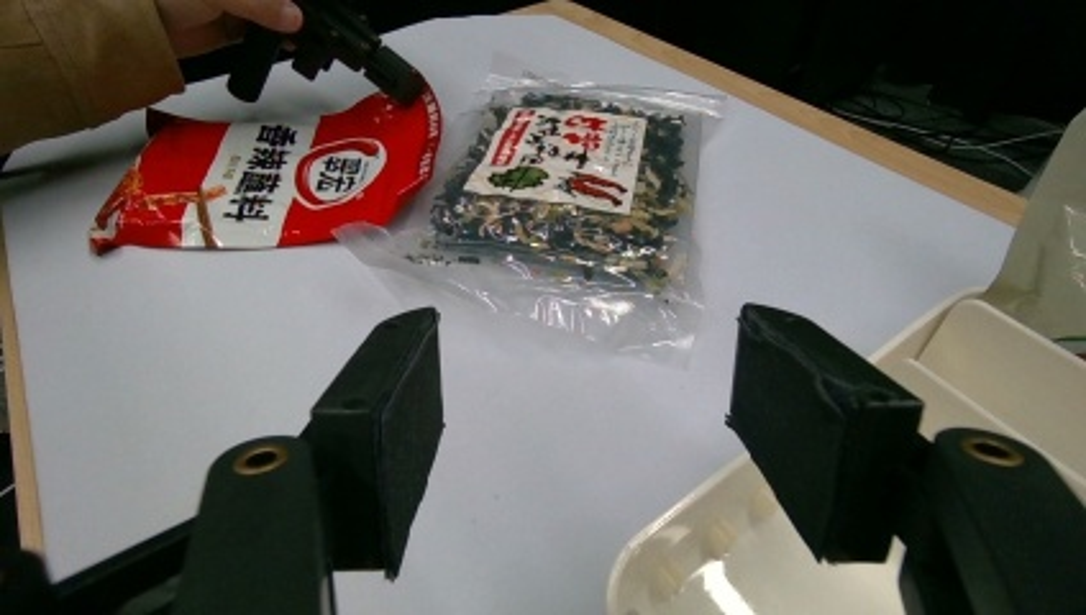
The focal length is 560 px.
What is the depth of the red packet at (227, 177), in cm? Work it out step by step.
Physical span ~ 20.3 cm
Edges: (116, 187), (433, 161)
Span in pixels = sqrt((433 - 116)**2 + (187 - 161)**2) = 318 px
Distance from the camera = focal length * physical span / span in pixels = 560 * 20.3 / 318 = 35.7 cm
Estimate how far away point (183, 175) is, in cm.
36.5
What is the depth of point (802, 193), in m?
0.367
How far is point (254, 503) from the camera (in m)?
0.057
